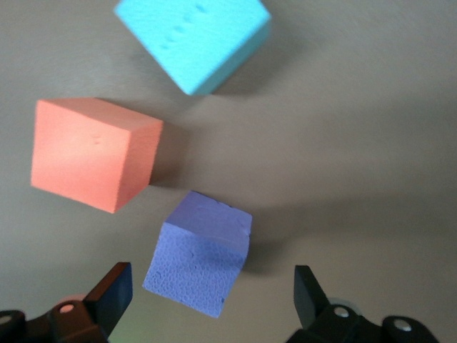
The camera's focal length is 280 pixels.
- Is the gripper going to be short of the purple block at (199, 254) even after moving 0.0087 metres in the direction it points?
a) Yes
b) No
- a
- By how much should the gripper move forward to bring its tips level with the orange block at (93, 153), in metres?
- 0.014 metres
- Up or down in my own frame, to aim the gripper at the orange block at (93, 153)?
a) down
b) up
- b
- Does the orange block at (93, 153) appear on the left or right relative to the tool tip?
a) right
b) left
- b
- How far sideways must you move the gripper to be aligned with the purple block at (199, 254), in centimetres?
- 1.1 centimetres to the left
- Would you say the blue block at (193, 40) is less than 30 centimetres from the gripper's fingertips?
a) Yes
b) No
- a
